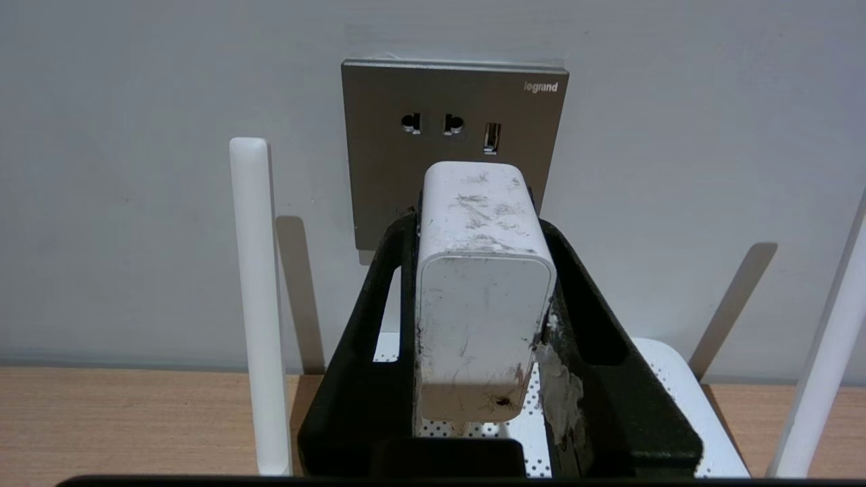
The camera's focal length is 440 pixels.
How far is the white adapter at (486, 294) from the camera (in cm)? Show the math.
True size ≈ 3.0 cm
Opposite edges: (416, 293), (552, 296)
Size in the image = √((552 - 416)² + (296 - 293)²) = 136 px
Depth = focal length × true size / size in the image = 440 × 3.0 / 136 = 9.7 cm
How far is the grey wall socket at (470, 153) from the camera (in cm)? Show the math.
True size ≈ 8.5 cm
Opposite edges: (348, 162), (553, 147)
Size in the image = √((553 - 348)² + (162 - 147)²) = 206 px
Depth = focal length × true size / size in the image = 440 × 8.5 / 206 = 18.2 cm
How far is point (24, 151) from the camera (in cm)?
19.1
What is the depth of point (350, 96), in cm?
16.7
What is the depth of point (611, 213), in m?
0.208
